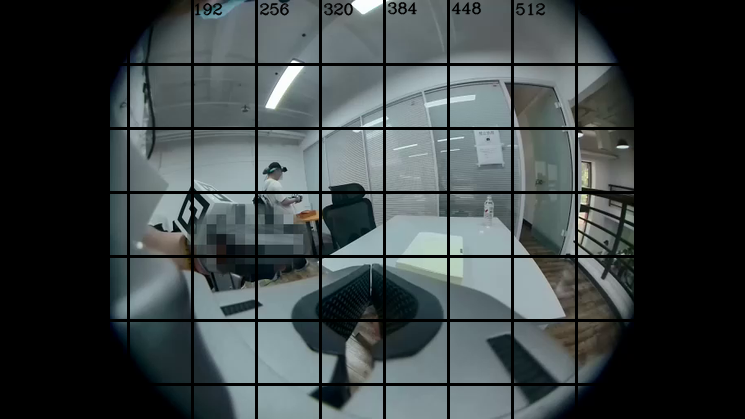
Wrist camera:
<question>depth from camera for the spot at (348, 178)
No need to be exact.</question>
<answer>2.3 m.</answer>
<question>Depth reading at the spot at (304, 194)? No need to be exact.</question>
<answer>3.2 m.</answer>
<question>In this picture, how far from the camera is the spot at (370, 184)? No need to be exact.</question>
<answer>2.0 m.</answer>
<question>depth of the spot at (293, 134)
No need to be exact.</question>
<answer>2.6 m.</answer>
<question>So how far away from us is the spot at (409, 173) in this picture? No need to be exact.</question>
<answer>1.6 m.</answer>
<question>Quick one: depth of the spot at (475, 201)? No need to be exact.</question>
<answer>1.3 m.</answer>
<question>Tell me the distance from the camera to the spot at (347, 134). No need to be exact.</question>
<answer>2.1 m.</answer>
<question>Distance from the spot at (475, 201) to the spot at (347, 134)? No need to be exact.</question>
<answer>2.3 m.</answer>
